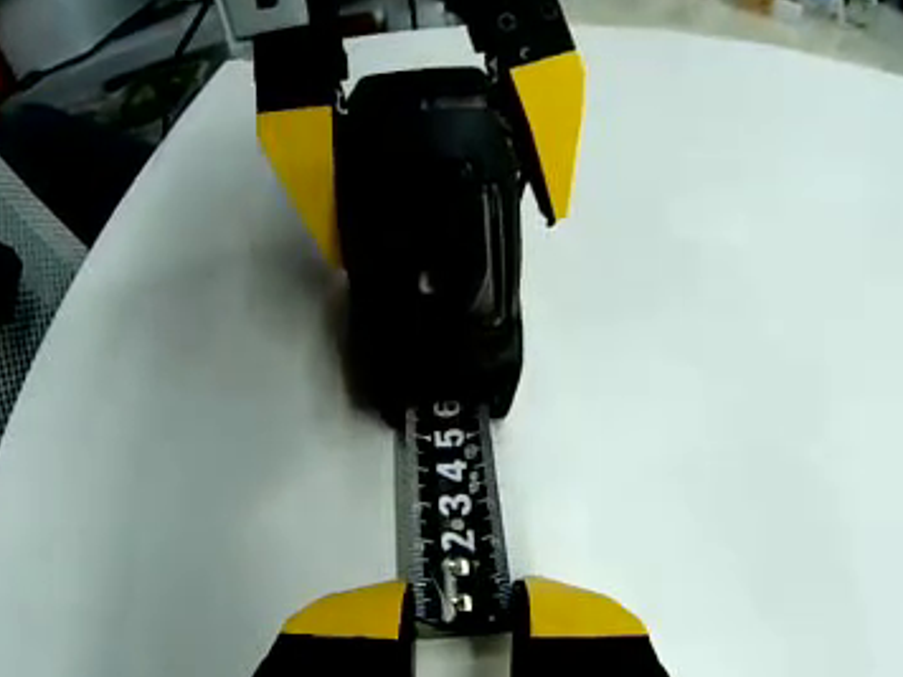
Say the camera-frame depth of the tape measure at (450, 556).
Estimated at 11.9 centimetres.
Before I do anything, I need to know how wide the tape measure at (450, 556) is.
It measures about 2.4 centimetres.
